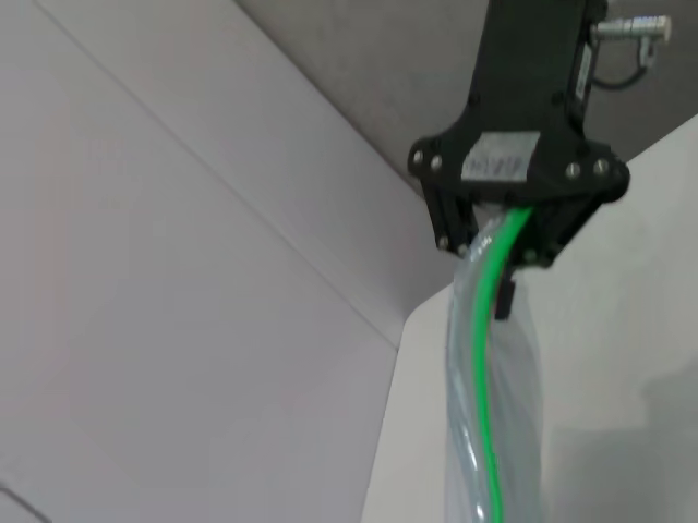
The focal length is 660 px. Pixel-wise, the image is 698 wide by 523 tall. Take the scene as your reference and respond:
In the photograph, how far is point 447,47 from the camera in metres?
0.90

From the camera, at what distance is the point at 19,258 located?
0.48m

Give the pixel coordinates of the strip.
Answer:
(481,360)

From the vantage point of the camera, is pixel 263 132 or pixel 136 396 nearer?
pixel 136 396

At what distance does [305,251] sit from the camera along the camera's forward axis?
2.448ft

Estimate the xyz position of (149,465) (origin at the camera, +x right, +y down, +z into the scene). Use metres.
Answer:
(-0.134, 0.142, 0.470)

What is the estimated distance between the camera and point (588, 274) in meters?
0.54

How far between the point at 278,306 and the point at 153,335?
0.515 feet

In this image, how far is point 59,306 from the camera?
0.49m

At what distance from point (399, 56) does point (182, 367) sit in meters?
0.58

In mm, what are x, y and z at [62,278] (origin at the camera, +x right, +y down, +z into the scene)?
(-209, 11, 502)

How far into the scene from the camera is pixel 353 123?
1006mm

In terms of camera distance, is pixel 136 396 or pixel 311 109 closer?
pixel 136 396

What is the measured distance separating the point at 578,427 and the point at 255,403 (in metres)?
0.27

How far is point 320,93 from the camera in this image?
98.7cm

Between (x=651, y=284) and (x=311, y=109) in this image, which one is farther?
(x=311, y=109)

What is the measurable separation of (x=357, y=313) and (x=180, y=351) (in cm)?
25.5

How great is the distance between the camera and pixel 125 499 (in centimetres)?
44.3
